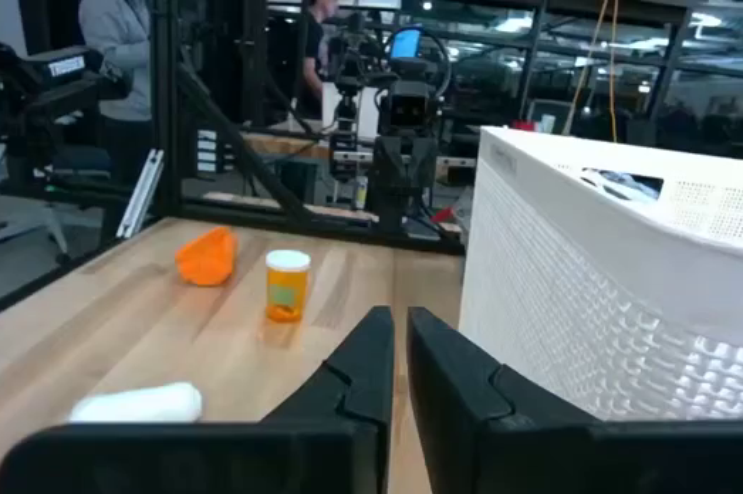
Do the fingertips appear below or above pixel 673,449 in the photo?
above
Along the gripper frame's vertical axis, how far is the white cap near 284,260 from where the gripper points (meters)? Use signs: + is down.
0.113
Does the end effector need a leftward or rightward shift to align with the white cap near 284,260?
left
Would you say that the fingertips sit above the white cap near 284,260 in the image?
no
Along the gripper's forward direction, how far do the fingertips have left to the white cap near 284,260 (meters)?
0.342
